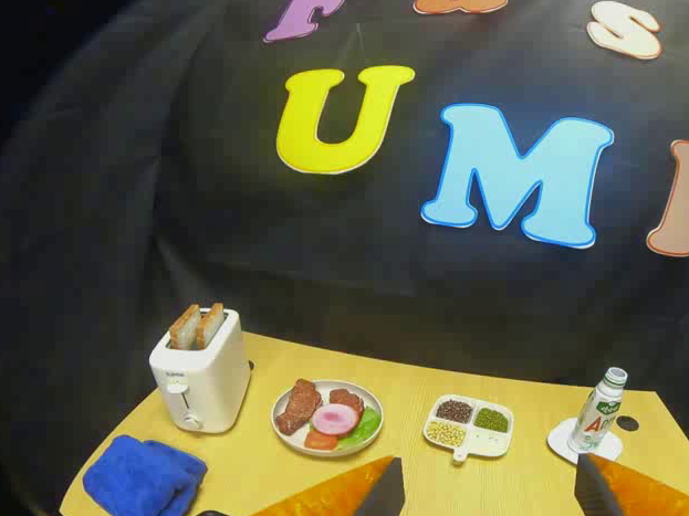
Is the point at <393, 225> farther from the camera than the point at <452, 459>, or is it the other way around? Answer: point at <393, 225>
In this picture, how far from the camera is the point at <487, 467>? (Unit: centimetres) Round it. Leave out the unit. Answer: 47
What depth does the camera see the point at <674, 85> at? (Unit: centimetres) Round it. Leave out the unit. Answer: 49
Let me know the depth of the point at <629, 64>. (Unit: centimetres) Round it. Leave out the unit. Answer: 53
